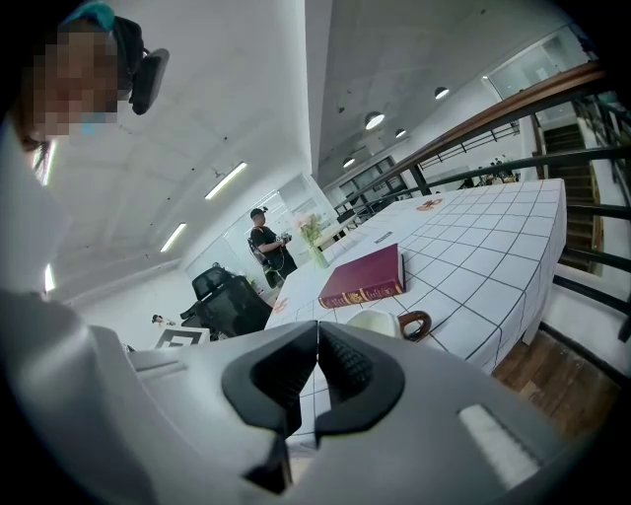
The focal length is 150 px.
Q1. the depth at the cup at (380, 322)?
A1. The camera is 18 centimeters from the cup at (380, 322).

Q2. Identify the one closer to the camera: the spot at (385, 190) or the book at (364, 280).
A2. Pretty sure it's the book at (364, 280).

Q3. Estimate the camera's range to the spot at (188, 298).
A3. It's roughly 403 centimeters from the lens.

